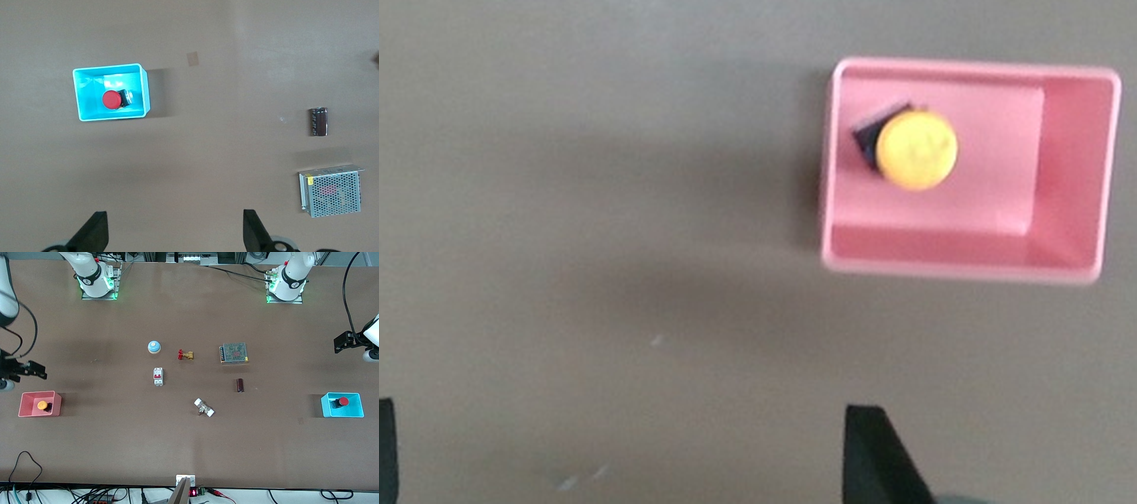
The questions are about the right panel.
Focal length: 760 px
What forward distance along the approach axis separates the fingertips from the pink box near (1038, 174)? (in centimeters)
For the fingertips to be even with the pink box near (1038, 174), the arm must advance 29.3 centimeters.

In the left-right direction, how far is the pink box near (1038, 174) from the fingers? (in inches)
Seen from the wrist camera, the pink box near (1038, 174) is offset from the fingertips by 9.1 inches right.

